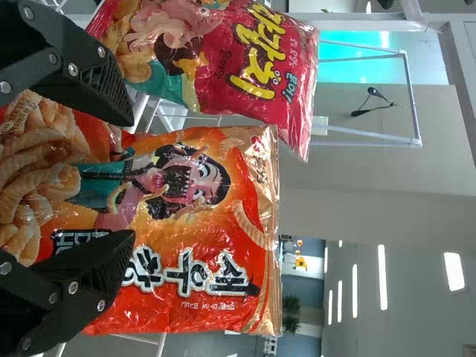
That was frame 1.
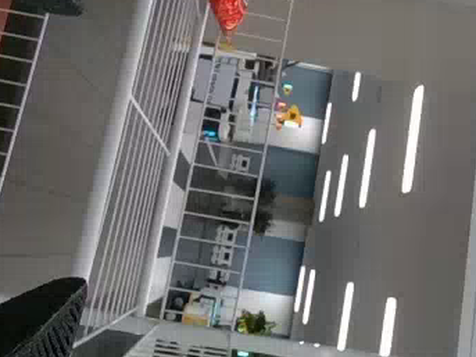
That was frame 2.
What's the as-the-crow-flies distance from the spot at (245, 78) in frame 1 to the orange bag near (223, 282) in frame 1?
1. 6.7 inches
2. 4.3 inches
1
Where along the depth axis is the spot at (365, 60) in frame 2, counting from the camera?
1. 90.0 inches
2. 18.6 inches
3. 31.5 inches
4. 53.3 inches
1
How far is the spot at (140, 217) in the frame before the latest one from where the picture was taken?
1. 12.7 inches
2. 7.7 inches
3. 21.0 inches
2
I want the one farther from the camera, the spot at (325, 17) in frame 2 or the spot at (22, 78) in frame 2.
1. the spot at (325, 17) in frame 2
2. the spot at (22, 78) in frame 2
1
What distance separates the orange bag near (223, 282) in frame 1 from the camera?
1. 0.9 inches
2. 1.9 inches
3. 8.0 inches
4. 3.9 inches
3
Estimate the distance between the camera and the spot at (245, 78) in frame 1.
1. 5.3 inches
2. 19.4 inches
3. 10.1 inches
3
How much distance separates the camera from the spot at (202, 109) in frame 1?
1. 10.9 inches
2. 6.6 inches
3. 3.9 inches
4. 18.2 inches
1
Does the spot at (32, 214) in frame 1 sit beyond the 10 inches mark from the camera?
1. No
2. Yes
1
